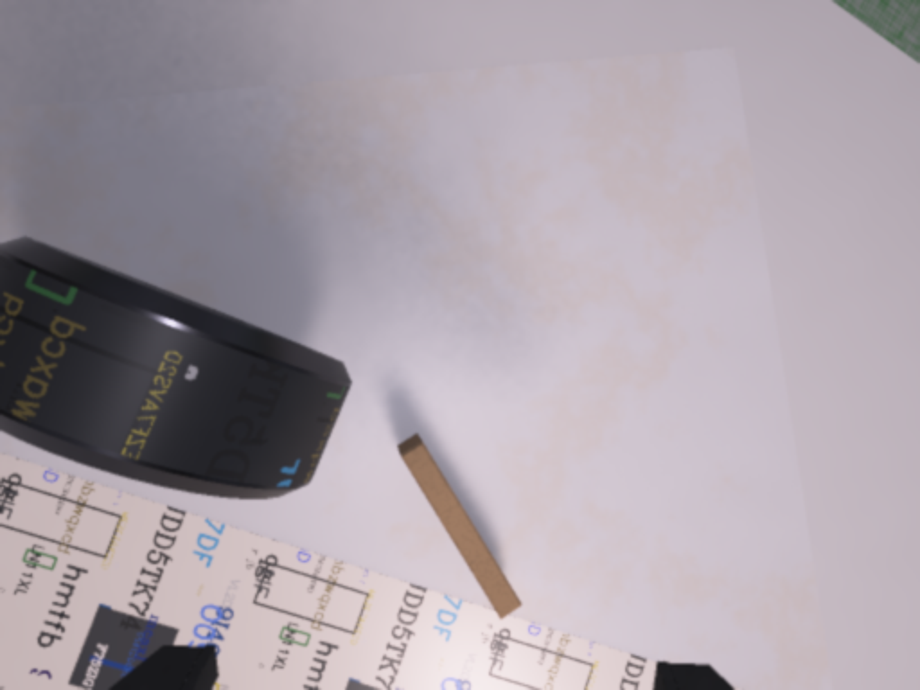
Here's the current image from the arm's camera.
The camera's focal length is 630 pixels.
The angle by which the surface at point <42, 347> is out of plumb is 76 deg.
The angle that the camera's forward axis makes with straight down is 8 deg.
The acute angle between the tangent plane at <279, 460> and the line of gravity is 34 deg.
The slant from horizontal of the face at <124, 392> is 10 deg.
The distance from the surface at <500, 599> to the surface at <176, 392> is 0.114 m.
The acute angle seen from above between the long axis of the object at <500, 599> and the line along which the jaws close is 57 deg.
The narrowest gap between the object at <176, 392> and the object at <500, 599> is 0.023 m.
